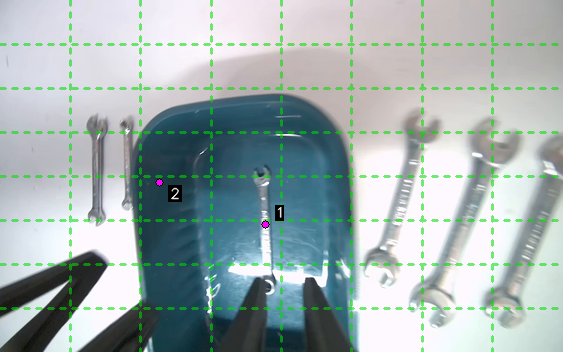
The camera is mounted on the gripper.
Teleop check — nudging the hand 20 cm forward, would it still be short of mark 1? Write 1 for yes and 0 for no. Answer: 0
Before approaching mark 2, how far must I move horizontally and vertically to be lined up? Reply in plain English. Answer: Just 10.7 cm left and 0.6 cm up.
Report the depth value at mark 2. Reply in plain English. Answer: The camera is 17.1 cm from mark 2.
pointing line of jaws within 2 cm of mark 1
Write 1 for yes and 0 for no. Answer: 0
